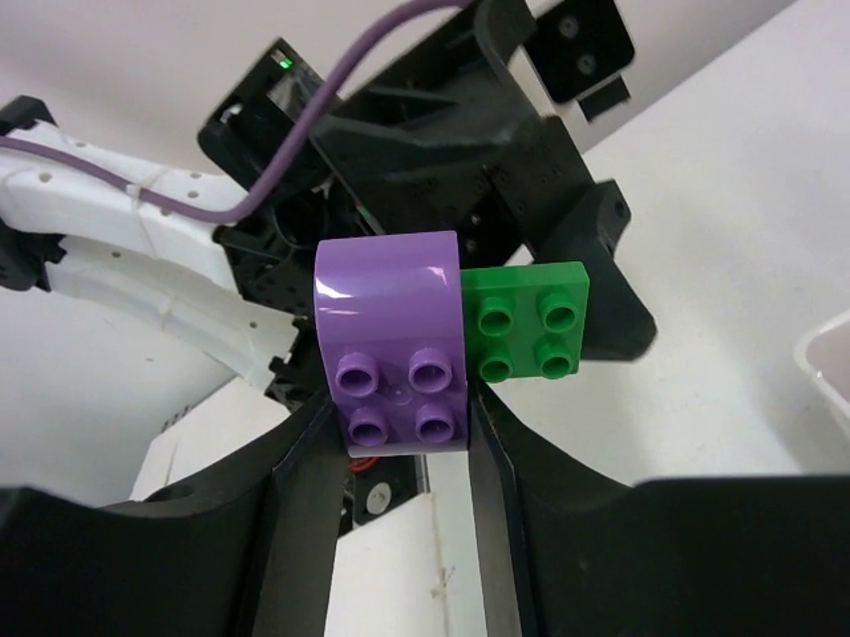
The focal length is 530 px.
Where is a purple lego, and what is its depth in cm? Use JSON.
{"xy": [388, 291], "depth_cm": 11.3}
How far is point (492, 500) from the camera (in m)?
0.08
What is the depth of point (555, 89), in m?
0.25
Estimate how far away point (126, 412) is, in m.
1.00
